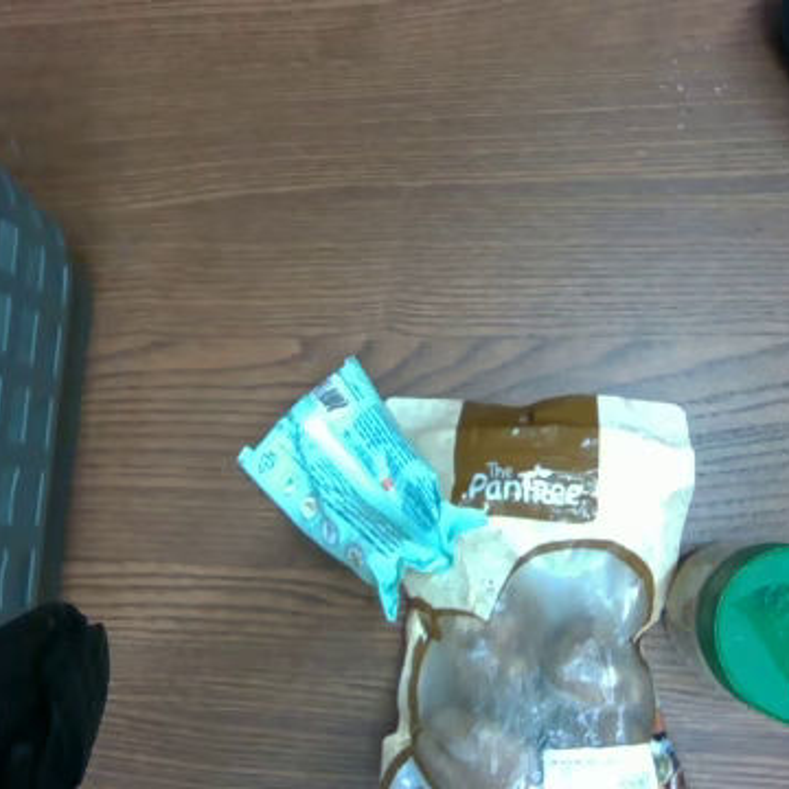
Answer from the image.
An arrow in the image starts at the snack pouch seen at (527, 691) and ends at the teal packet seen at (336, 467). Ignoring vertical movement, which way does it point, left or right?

left

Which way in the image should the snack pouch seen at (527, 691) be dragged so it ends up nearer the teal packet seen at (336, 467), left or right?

left

